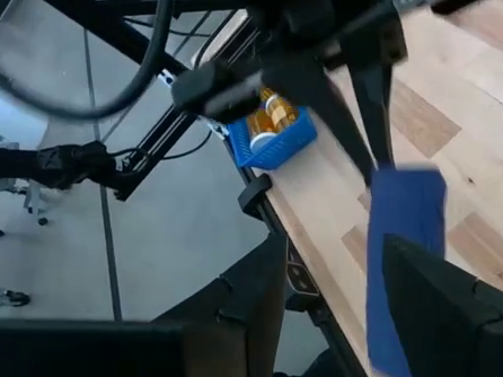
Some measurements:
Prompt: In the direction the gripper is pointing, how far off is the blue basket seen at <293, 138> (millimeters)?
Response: Roughly 381 mm.

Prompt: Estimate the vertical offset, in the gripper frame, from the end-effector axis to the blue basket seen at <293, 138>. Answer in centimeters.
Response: 5.7 cm down.

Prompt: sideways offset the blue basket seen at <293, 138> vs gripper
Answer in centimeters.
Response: 2.1 cm left.

